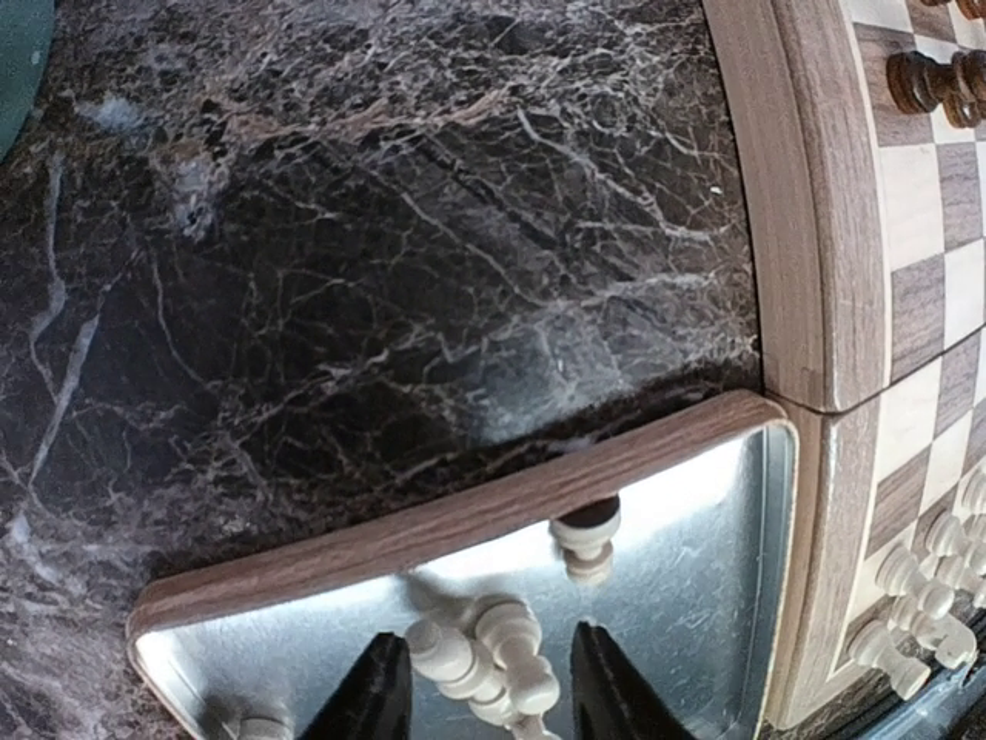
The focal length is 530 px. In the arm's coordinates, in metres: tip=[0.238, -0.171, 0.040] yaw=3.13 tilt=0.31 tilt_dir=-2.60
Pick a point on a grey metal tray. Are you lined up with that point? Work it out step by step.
Grey metal tray: pixel (694, 538)
Spot straight below the gripper: (460, 576)
Gap right in the image: about 0.065 m
Gap up in the image: about -0.002 m
Image right, in the arm's axes = (cos(yaw), sin(yaw)) = (cos(3.13), sin(3.13)) = (-1.000, 0.012)
Image up, in the arm's axes = (-sin(yaw), cos(yaw)) = (-0.012, -1.000)
Move = gap right * image right + gap up * image up = 0.065 * (-1.000, 0.012) + (-0.002) * (-0.012, -1.000) = (-0.065, 0.003) m
New position = tip + move = (0.238, -0.171) + (-0.065, 0.003) = (0.173, -0.168) m
Distance to move = sqrt((-0.065)^2 + 0.003^2) = 0.065 m
Lined up (within 0.02 m)? 0.065 >= 0.02, so no
